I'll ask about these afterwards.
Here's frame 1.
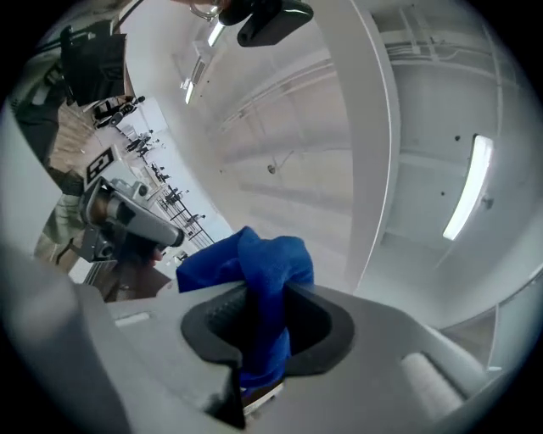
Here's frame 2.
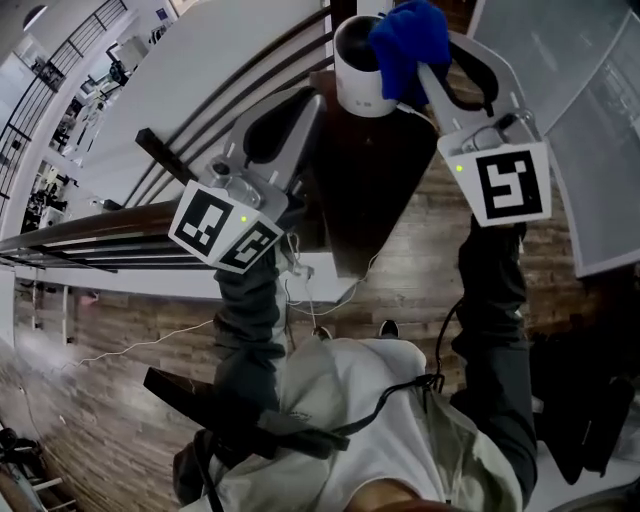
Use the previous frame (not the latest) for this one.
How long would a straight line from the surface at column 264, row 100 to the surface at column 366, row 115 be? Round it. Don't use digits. Two hundred fifty-three centimetres
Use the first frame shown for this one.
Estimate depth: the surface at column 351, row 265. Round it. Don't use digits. One hundred twenty-eight centimetres
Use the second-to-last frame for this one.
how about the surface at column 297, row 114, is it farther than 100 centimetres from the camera Yes
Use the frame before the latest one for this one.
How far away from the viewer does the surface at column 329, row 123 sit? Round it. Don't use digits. One hundred sixty-eight centimetres
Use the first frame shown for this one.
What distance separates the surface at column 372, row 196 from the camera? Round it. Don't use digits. Sixty-eight centimetres
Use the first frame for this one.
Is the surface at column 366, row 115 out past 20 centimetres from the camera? Yes
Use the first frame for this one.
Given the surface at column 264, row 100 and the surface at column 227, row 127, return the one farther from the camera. The surface at column 227, row 127
